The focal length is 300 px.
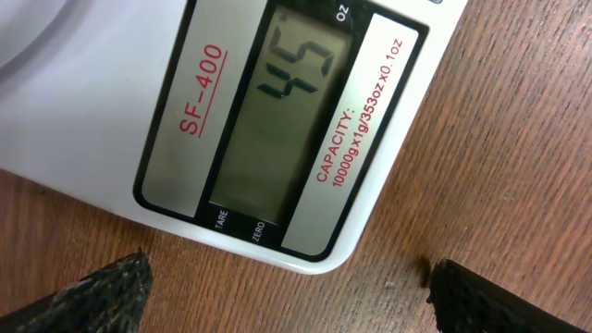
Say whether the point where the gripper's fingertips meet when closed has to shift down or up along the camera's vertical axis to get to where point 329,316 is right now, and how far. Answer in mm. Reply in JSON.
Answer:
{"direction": "down", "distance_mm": 19}

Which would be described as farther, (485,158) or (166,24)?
(485,158)

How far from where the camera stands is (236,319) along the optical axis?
108 millimetres

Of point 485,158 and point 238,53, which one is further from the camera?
point 485,158

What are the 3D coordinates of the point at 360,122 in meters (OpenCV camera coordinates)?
(0.016, -0.011, 0.077)

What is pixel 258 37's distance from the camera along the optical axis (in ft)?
0.235

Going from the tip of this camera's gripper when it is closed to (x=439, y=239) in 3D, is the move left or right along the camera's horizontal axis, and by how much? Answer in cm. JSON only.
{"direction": "right", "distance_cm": 4.8}

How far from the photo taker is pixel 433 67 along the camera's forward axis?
75mm

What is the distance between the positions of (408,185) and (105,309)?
0.090 metres

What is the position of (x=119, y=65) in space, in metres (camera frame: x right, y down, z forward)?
(-0.042, -0.024, 0.071)

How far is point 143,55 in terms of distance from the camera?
2.78 inches

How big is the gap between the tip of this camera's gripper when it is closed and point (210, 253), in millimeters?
30

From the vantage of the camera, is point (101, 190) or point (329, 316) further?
point (329, 316)

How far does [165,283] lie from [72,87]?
0.071m

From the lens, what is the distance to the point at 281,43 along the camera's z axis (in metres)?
0.073

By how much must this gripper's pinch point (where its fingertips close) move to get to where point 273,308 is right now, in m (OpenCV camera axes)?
(-0.007, 0.016, 0.011)

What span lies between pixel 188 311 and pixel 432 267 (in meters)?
0.087

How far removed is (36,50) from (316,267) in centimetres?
8.8

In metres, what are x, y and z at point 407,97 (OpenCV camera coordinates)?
(0.028, -0.018, 0.076)

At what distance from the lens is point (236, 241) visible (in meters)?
0.082

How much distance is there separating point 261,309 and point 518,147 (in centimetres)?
9.9

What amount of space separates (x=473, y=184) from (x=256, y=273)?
77mm

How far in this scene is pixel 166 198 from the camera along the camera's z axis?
78mm

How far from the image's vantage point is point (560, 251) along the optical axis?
96mm

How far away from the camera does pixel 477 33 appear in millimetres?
86
